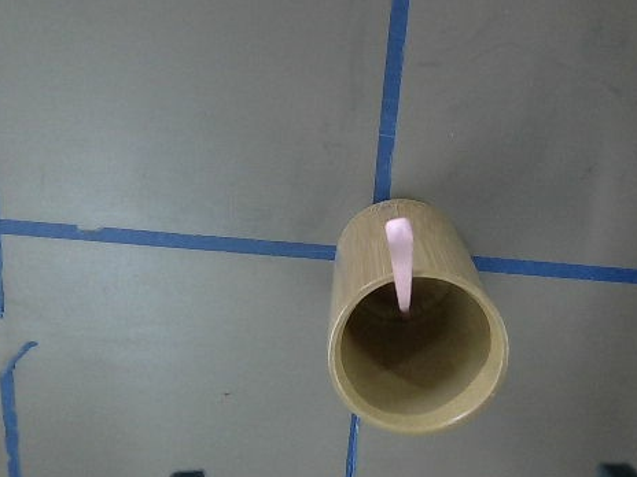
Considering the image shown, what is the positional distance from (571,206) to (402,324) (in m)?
0.126

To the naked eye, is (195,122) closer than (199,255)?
Yes

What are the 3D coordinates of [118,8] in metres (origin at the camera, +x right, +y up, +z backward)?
(-0.112, 0.129, -0.368)

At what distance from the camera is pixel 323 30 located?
14.32 inches

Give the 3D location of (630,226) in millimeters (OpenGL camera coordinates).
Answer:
(193, 7, -386)

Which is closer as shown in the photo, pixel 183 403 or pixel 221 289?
pixel 221 289

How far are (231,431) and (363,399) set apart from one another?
183 millimetres

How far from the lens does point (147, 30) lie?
0.370m

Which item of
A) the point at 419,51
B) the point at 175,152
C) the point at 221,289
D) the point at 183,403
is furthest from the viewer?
the point at 183,403

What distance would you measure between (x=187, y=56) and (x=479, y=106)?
0.562ft

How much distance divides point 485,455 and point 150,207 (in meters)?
0.284

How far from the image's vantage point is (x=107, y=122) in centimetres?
38.8

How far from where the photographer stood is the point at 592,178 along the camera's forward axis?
1.244ft

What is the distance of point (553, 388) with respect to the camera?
1.392ft

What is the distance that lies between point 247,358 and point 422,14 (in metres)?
0.243

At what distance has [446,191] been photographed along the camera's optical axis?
0.387 metres

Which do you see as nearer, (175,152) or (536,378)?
(175,152)

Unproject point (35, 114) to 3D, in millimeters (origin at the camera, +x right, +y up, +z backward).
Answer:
(-168, 74, -389)

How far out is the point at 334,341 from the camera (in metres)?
0.282

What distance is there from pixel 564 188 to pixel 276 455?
0.268m

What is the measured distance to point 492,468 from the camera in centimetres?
44.7

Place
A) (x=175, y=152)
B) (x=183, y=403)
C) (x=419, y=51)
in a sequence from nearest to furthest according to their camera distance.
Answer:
(x=419, y=51), (x=175, y=152), (x=183, y=403)

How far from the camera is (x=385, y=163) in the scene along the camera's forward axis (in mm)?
384
